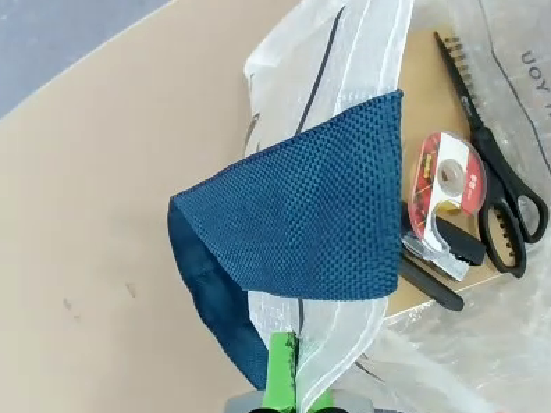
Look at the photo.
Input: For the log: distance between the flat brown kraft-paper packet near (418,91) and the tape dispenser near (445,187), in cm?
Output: 8.9
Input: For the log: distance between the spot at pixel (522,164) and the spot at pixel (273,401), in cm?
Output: 32.5
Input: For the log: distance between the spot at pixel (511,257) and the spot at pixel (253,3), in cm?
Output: 29.8
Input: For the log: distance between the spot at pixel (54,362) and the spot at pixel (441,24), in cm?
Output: 43.0
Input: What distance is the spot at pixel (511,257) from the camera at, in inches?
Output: 14.4
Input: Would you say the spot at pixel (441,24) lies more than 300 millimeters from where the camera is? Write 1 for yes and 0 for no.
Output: 1
